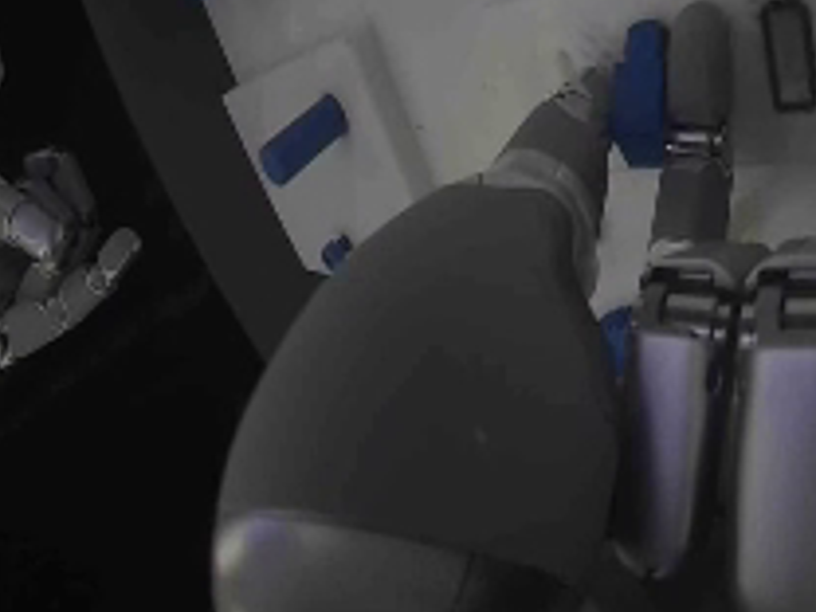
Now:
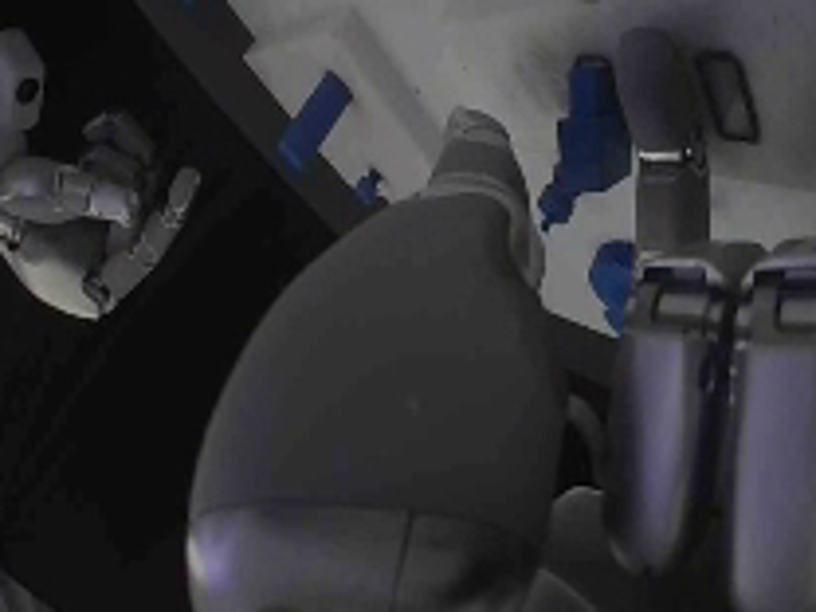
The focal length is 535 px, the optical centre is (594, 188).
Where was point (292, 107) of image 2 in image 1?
[265, 159]
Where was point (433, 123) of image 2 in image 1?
[428, 165]
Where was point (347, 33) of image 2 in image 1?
[359, 44]
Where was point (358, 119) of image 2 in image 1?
[346, 155]
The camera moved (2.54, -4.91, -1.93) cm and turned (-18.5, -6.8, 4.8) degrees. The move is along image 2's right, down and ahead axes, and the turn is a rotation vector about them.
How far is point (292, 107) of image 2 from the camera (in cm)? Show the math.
In image 1: (265, 159)
Lens distortion: too large to triangulate
Depth ≈ 29.8 cm
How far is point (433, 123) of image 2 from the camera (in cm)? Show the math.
In image 1: (428, 165)
Lens distortion: too large to triangulate
Depth ≈ 23.4 cm
